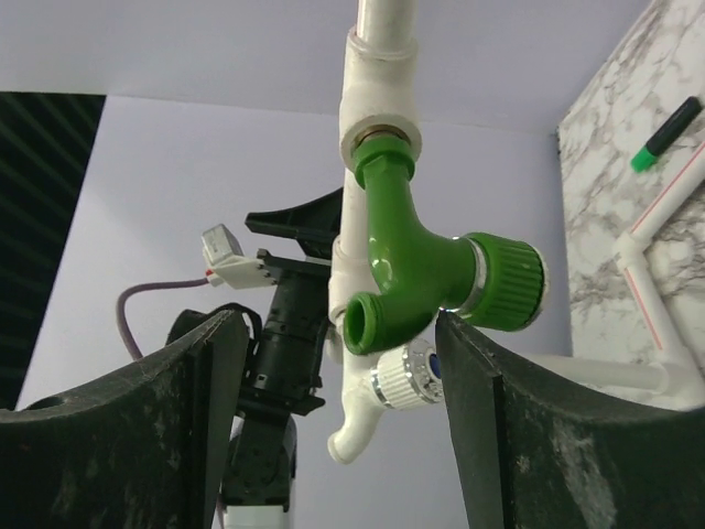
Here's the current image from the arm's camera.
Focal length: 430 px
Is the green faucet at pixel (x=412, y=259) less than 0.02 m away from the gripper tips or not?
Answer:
No
